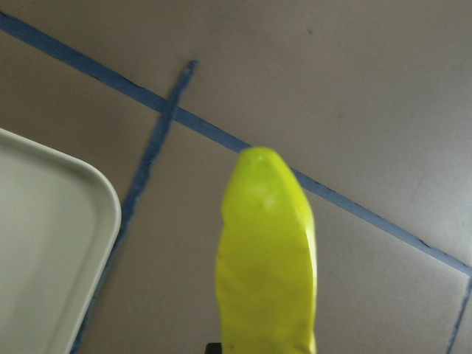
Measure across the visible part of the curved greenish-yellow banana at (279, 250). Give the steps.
Real size ≈ 3.2 cm
Endpoints: (218, 250), (315, 250)
Size in pixels = 315 - 218 = 97 px
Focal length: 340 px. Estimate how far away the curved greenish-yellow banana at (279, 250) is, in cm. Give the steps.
Depth = focal length × real size / size in pixels = 340 × 3.2 / 97 = 11.2 cm
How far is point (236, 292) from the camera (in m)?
0.11
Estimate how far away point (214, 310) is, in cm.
26.7
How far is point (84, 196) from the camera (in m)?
0.21
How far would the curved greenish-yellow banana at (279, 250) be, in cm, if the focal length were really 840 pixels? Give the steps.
Depth = focal length × real size / size in pixels = 840 × 3.2 / 97 = 27.7 cm
